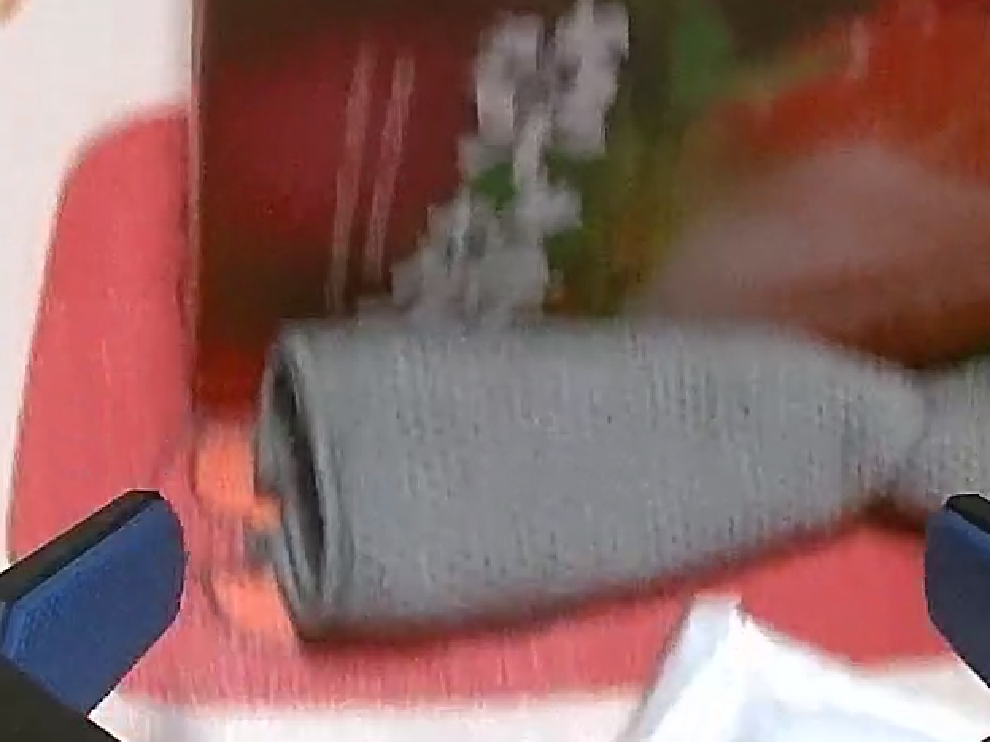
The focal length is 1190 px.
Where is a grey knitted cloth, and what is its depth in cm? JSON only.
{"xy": [444, 475], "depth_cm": 21.6}
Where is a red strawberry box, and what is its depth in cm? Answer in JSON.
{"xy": [461, 110], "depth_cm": 20.6}
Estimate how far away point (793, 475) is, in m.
0.24
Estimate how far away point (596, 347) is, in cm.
24.2
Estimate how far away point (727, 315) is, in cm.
26.1
